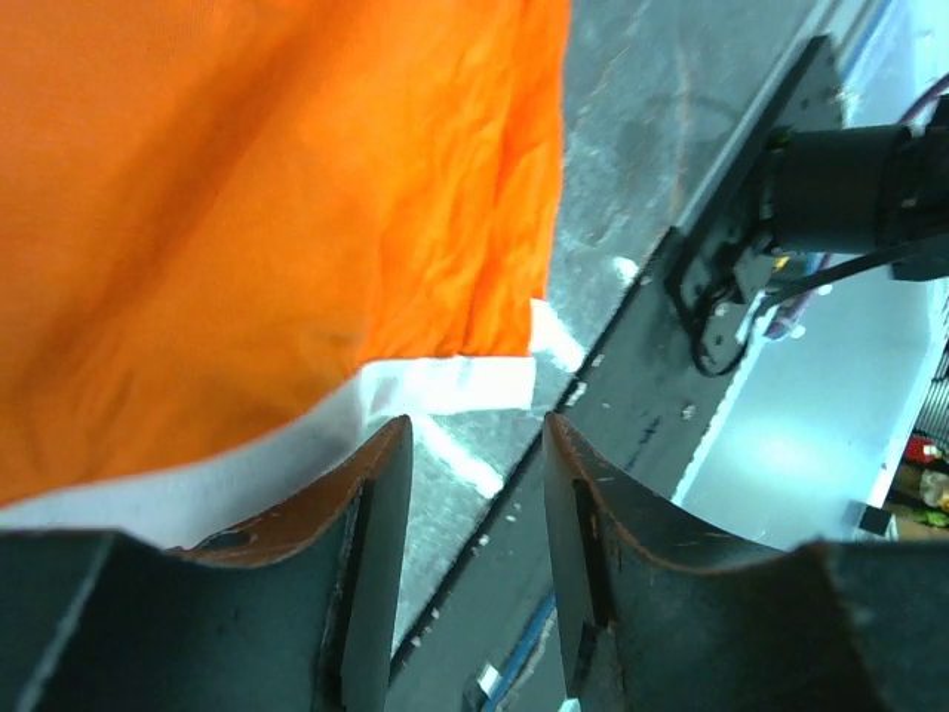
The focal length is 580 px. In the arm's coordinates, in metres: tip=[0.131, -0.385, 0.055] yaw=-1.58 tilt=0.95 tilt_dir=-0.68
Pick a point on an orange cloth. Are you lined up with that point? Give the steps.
Orange cloth: at (264, 196)
Spot straight below the gripper: (385, 399)
Gap right in the image ≈ -0.039 m
Gap up in the image ≈ 0.059 m
Image right, in the arm's axes = (cos(yaw), sin(yaw)) = (cos(-1.58), sin(-1.58)) = (-0.009, -1.000)
Image up, in the arm's axes = (-sin(yaw), cos(yaw)) = (1.000, -0.009)
Move = gap right × image right + gap up × image up = -0.039 × (-0.009, -1.000) + 0.059 × (1.000, -0.009) = (0.059, 0.038) m
New position = tip + move = (0.131, -0.385) + (0.059, 0.038) = (0.190, -0.347) m
Length of the move = √(0.059² + 0.038²) = 0.070 m
Lined up (within 0.02 m)? 0.070 ≥ 0.02, so no
